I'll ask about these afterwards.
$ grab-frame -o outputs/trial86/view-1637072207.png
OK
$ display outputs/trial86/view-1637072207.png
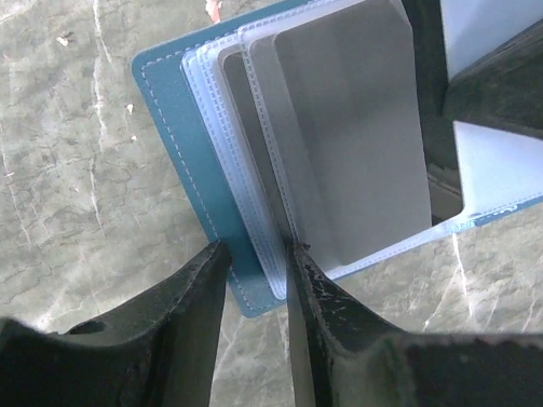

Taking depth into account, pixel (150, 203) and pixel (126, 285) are 3.3 cm apart.
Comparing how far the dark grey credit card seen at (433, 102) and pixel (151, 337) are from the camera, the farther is the dark grey credit card seen at (433, 102).
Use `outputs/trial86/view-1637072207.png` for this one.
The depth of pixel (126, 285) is 15.2 cm.
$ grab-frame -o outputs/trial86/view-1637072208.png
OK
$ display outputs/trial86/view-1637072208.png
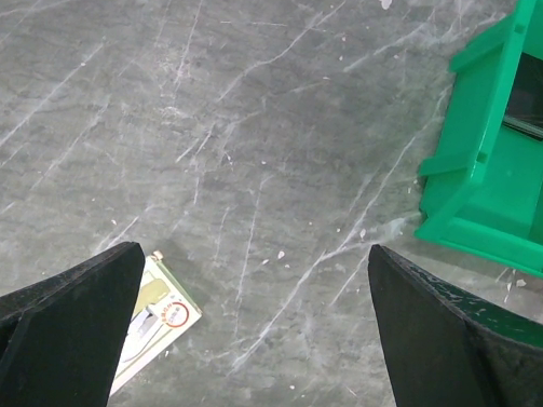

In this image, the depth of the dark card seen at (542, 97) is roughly 33.8 cm.
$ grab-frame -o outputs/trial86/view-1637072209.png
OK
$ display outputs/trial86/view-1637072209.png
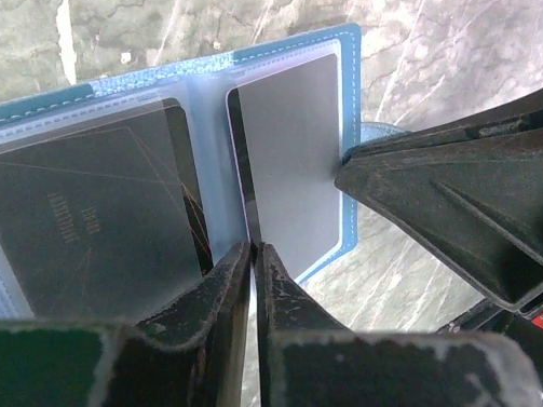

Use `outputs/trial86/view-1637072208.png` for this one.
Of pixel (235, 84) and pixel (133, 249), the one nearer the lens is pixel (133, 249).
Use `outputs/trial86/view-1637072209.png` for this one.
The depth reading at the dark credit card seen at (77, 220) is 12.0 cm.
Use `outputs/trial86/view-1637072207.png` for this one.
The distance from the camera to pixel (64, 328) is 15.2 cm.
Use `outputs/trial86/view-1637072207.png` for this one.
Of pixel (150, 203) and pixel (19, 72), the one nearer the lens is pixel (19, 72).
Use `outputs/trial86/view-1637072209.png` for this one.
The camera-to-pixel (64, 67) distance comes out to 10.6 cm.
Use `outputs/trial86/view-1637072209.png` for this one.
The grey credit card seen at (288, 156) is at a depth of 15.5 cm.
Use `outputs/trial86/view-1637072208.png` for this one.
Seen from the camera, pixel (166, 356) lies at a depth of 31.3 cm.
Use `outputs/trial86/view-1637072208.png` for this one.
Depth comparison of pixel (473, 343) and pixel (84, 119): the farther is pixel (84, 119).
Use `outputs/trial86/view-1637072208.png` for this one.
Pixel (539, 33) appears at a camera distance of 30.5 cm.
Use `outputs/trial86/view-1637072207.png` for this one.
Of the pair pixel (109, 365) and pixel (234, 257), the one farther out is pixel (234, 257).
